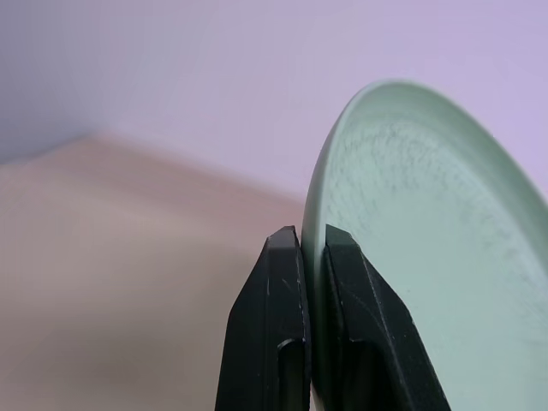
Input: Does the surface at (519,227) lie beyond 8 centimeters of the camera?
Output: Yes.
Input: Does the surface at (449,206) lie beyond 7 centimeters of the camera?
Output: Yes.
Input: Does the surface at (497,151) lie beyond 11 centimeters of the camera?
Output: Yes.
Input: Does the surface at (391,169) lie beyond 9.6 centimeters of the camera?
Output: Yes.
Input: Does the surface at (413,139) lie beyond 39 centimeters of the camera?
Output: No.
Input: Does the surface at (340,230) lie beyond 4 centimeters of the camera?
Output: Yes.
